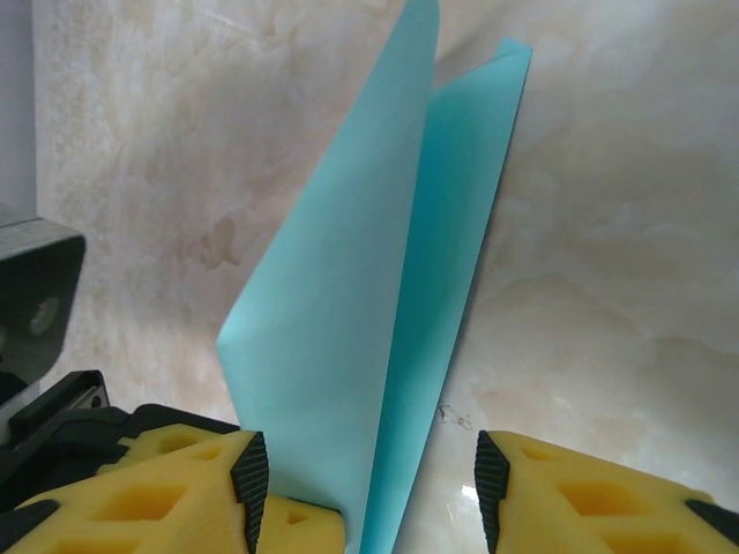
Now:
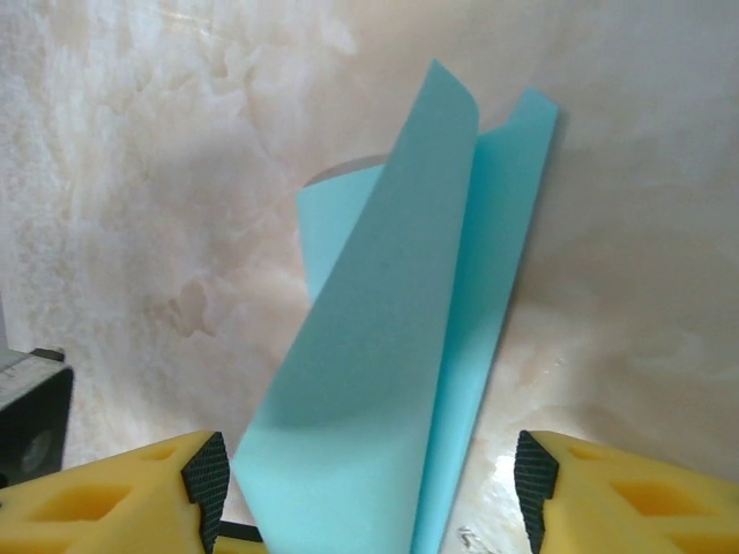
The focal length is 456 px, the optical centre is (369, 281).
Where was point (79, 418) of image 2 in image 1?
[100, 364]
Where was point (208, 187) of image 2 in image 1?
[248, 132]
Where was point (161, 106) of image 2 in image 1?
[213, 66]
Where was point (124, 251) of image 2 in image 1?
[164, 198]
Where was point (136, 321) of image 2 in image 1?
[168, 261]
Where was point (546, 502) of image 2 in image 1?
on the gripper
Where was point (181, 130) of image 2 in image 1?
[229, 85]
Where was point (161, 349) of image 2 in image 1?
[188, 284]
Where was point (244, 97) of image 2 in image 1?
[287, 51]
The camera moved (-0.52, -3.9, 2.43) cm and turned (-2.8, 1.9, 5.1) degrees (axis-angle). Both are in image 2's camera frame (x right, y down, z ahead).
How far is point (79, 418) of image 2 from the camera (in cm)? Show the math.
In image 1: (100, 364)
Lens distortion: small
With the camera's turn undone = (100, 364) rotated by (2.8, -1.9, -5.1) degrees = (89, 367)
Disparity in y = 367 - 418 = -51 px
Pixels from centre = 367 - 281 = 86 px
Depth = (focal length * move down - pixels from centre * move ahead) / disparity = (456 * (-3.9) - 86 * 2.43) / (-51) = (-1778.4 - 208.98) / (-51) = -1987.38 / (-51) = 39.0 cm
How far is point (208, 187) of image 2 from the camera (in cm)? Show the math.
In image 1: (248, 132)
Lens distortion: small
With the camera's turn undone = (248, 132) rotated by (2.8, -1.9, -5.1) degrees = (215, 118)
Disparity in y = 118 - 187 = -69 px
Pixels from centre = 118 - 281 = -163 px
Depth = (focal length * move down - pixels from centre * move ahead) / disparity = (456 * (-3.9) - (-163) * 2.43) / (-69) = (-1778.4 - (-396.09)) / (-69) = -1382.31 / (-69) = 20.0 cm
